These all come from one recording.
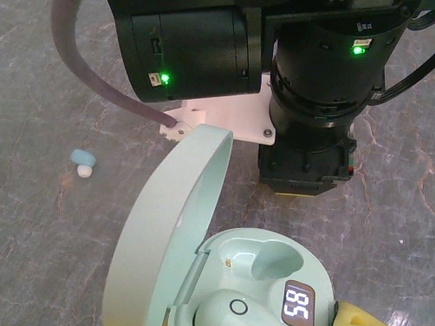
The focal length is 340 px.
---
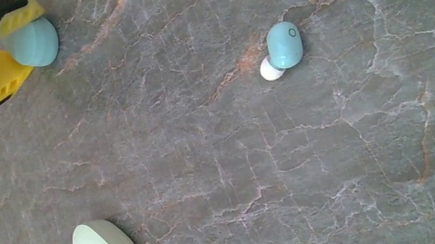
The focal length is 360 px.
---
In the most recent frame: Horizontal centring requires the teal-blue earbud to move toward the left.
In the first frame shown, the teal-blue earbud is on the left.
